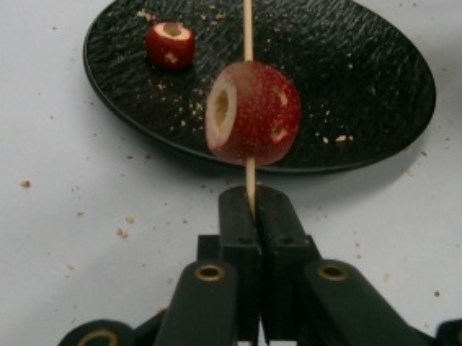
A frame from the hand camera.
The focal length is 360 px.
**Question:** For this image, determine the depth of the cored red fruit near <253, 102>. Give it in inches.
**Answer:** It's 3.1 inches away.

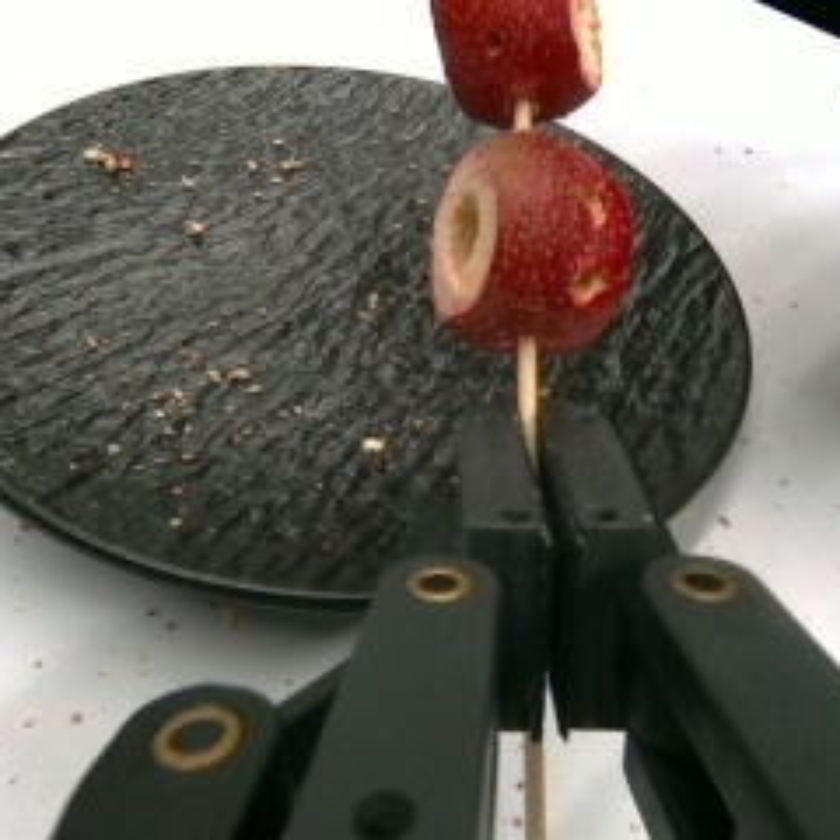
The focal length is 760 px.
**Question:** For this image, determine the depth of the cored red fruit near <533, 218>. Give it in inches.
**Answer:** It's 3.6 inches away.

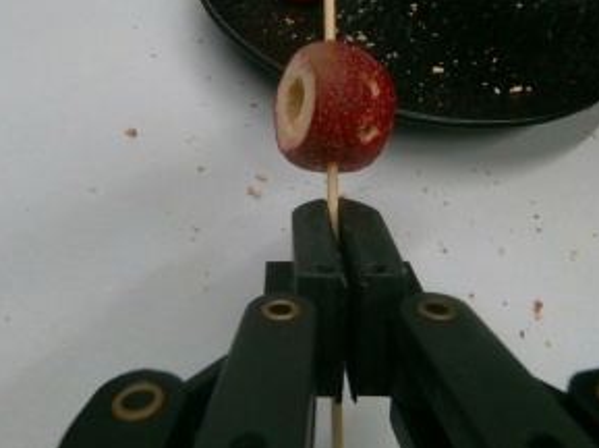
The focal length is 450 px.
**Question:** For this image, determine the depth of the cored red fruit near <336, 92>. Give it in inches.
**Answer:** It's 3.1 inches away.

